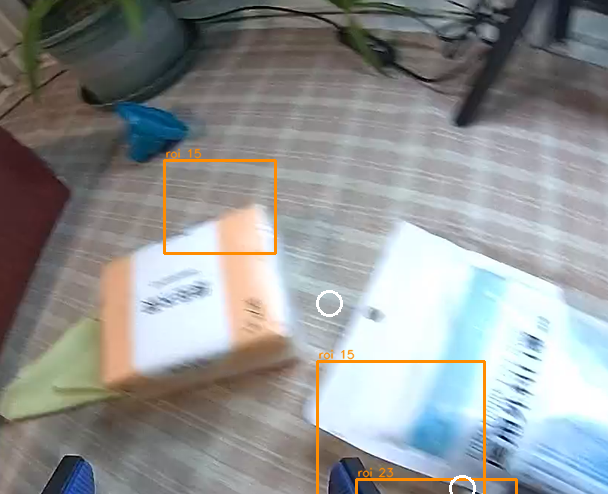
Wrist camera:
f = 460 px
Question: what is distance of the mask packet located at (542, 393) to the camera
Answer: 18.0 cm

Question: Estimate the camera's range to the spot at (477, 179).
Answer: 28.1 cm

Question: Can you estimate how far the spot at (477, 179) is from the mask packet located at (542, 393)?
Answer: 14.6 cm

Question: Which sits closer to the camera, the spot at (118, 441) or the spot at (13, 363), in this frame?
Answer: the spot at (118, 441)

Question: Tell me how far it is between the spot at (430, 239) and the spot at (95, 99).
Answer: 38.3 cm

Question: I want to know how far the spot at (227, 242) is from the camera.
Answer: 24.2 cm

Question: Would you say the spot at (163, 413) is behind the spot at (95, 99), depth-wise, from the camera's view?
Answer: no

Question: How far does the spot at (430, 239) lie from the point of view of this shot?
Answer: 25.8 cm

